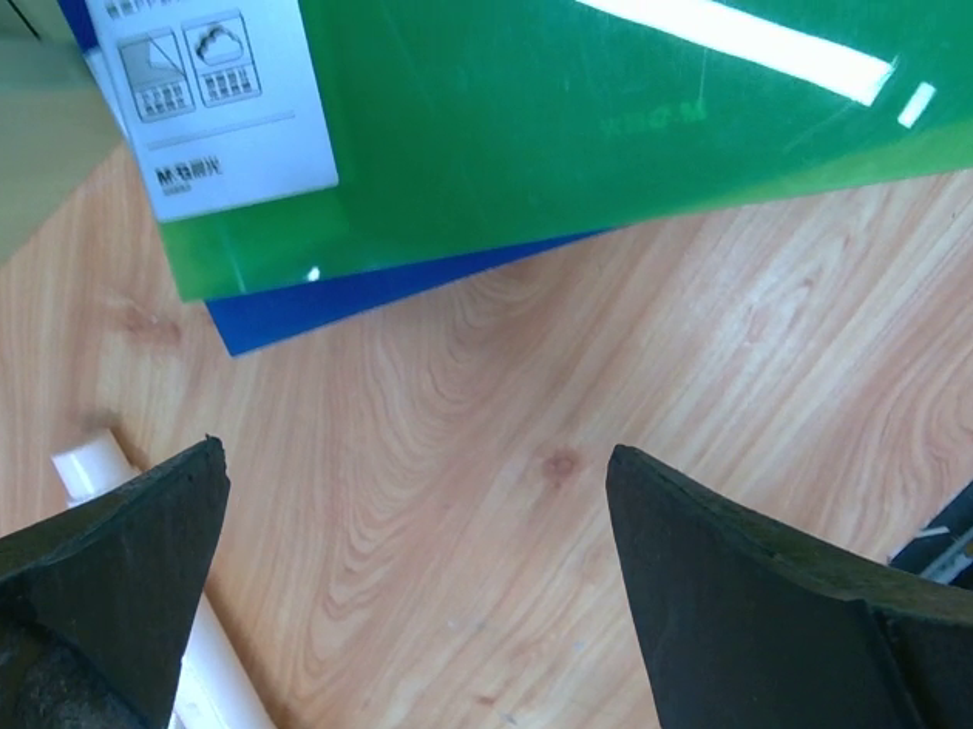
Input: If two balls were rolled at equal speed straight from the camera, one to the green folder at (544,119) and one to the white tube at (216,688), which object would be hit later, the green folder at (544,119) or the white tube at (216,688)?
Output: the white tube
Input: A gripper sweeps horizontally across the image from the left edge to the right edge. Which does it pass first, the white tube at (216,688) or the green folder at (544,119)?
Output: the white tube
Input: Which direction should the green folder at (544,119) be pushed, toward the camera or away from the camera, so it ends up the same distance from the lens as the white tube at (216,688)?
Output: away from the camera
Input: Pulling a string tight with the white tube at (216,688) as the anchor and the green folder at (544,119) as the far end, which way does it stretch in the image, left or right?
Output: right
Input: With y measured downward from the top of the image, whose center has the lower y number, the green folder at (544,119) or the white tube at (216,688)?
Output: the green folder
